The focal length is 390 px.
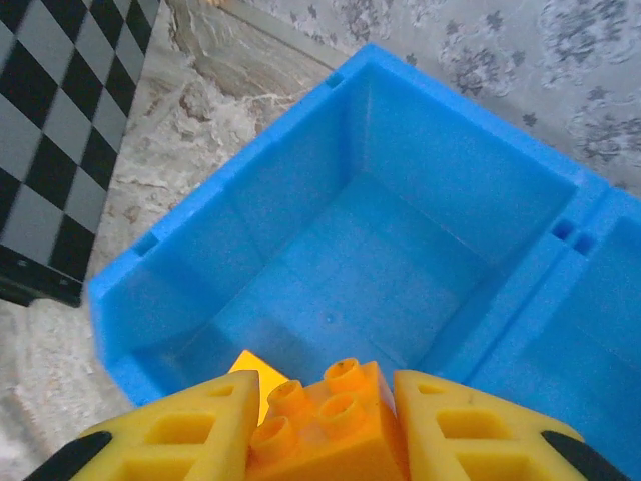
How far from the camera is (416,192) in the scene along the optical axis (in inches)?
11.39

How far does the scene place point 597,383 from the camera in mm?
250

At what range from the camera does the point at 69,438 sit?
0.846 ft

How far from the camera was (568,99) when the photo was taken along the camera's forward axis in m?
0.287

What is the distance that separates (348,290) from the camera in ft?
0.934

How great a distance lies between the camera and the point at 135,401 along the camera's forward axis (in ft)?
0.696

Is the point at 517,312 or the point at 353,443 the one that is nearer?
the point at 353,443

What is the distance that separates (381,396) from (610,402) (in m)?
0.246

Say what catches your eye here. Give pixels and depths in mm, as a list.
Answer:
- orange brick [331, 411]: 79 mm
- blue bin [250, 251]: 262 mm

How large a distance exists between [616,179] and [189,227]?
1.065 ft

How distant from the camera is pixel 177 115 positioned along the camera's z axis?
0.363m

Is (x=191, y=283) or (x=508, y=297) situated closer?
(x=508, y=297)

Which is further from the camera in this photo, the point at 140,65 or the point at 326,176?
the point at 140,65

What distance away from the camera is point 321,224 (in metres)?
0.306

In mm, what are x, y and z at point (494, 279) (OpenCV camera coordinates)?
(102, 22, 230)

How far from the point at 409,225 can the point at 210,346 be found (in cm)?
17.0

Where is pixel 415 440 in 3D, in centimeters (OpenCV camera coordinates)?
(1.7, 3.7, 7.1)

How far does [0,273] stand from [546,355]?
345mm
